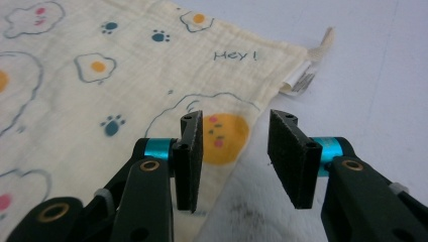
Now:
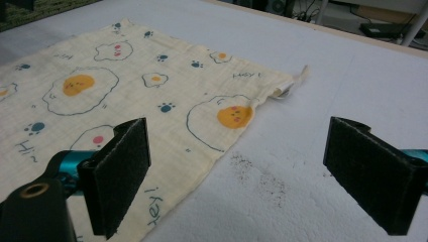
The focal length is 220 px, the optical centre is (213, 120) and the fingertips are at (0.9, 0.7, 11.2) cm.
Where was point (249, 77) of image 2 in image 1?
[239, 60]
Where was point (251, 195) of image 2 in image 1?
out of view
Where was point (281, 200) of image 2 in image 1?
out of view
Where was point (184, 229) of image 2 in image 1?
out of view
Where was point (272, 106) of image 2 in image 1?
[278, 106]
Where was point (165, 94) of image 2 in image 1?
[110, 97]
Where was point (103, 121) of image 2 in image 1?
[14, 161]
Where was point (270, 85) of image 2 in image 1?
[272, 77]
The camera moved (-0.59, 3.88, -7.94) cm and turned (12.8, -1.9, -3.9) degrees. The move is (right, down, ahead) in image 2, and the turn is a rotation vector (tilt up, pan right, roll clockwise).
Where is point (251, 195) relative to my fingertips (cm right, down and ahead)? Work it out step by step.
In image 1: out of view, so can't triangulate
Estimated depth ≈ 15.7 cm
Right of the camera = (x − centre x) × depth ÷ focal length = (251 − 213) × 15.7 ÷ 220 = 2.7 cm
Down from the camera = (y − centre y) × depth ÷ focal length = (195 − 120) × 15.7 ÷ 220 = 5.4 cm
From the fingertips = (right, down, depth) − fingertips = (2.7, 5.4, 15.7) − (0.9, 0.7, 11.2) = (1.8, 4.7, 4.5) cm
Between the fingers? no
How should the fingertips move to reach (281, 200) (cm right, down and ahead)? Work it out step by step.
In image 1: out of view, so can't triangulate
Estimated depth ≈ 15.5 cm
Right of the camera = (x − centre x) × depth ÷ focal length = (281 − 213) × 15.5 ÷ 220 = 4.8 cm
Down from the camera = (y − centre y) × depth ÷ focal length = (200 − 120) × 15.5 ÷ 220 = 5.6 cm
From the fingertips = (right, down, depth) − fingertips = (4.8, 5.6, 15.5) − (0.9, 0.7, 11.2) = (3.9, 4.9, 4.3) cm
Between the fingers? no
